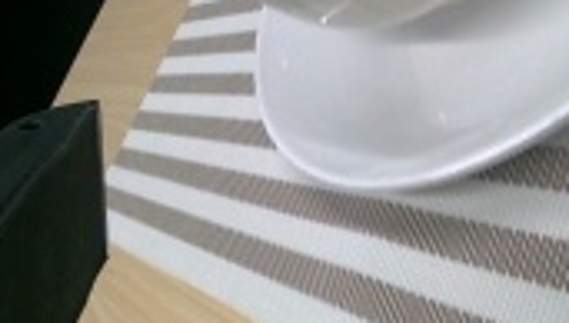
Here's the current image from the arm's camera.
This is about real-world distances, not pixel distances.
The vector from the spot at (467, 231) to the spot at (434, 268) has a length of 0.5 in.
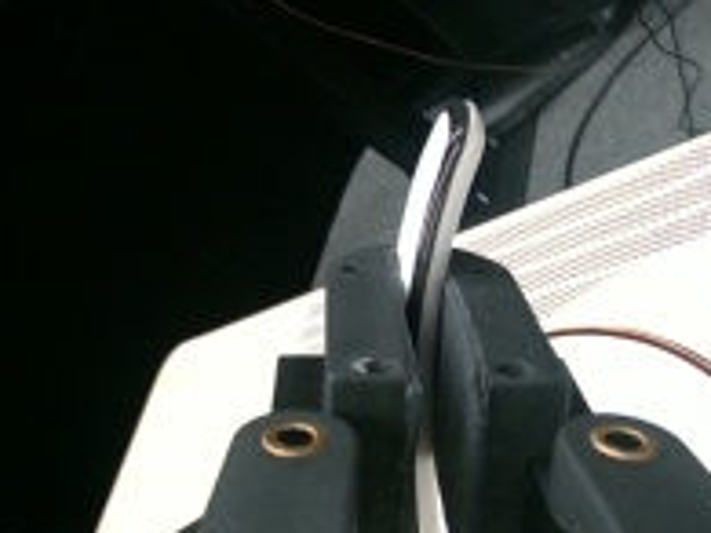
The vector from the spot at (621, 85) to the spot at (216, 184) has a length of 29.7 in.
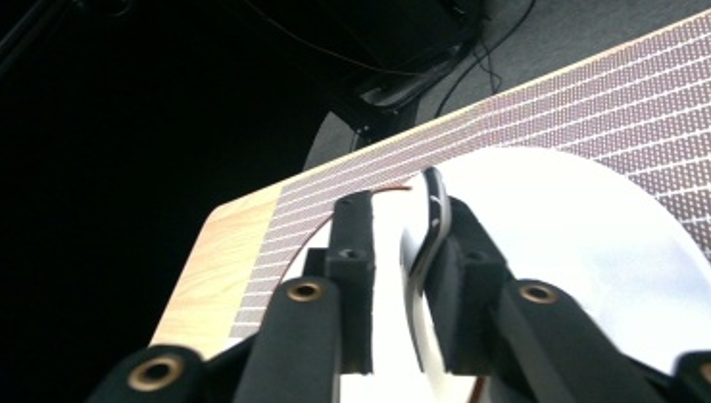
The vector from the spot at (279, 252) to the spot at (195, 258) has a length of 7.8 in.
